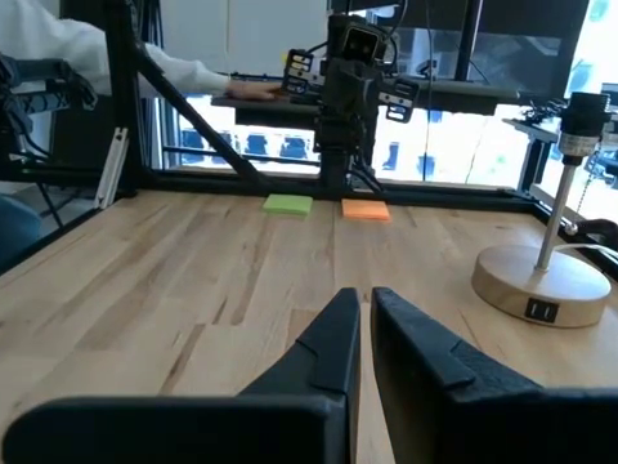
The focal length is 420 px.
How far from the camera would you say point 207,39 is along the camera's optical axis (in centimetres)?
282.3

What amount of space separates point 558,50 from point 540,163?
1413mm

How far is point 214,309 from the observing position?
1.371ft

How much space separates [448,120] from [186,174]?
692 mm

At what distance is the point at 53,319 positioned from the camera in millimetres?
393

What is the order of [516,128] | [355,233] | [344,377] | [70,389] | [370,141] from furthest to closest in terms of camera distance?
[516,128] → [370,141] → [355,233] → [70,389] → [344,377]

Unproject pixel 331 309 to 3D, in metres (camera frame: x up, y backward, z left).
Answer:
(-0.016, -0.087, -0.005)

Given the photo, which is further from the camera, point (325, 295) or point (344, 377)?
point (325, 295)

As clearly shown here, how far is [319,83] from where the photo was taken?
58.2 cm

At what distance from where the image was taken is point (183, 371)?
1.100ft

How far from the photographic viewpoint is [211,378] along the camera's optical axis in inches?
12.94

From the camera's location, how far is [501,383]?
5.8cm

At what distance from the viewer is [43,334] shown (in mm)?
372

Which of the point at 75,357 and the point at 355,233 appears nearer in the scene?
the point at 75,357

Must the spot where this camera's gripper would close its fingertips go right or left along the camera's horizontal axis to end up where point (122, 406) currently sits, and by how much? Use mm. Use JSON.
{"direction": "left", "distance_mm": 31}

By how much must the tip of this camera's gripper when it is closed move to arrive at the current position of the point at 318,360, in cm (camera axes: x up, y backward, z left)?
(-0.2, 4.2, 1.4)

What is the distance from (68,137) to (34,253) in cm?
270.4

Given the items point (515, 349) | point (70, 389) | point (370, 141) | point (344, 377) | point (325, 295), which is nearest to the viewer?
point (344, 377)

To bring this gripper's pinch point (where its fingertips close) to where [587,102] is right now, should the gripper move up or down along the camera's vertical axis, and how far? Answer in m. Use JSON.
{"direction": "up", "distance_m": 0.140}

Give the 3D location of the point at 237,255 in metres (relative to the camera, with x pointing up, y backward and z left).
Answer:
(-0.030, -0.531, 0.089)

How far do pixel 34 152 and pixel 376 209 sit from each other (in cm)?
65.4

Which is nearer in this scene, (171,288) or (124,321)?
(124,321)

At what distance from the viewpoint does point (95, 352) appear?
1.158 feet

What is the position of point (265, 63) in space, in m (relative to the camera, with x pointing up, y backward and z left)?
(1.133, -2.820, 0.286)

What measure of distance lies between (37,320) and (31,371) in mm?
75

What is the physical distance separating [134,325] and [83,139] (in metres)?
2.842

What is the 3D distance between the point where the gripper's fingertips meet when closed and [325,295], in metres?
0.345
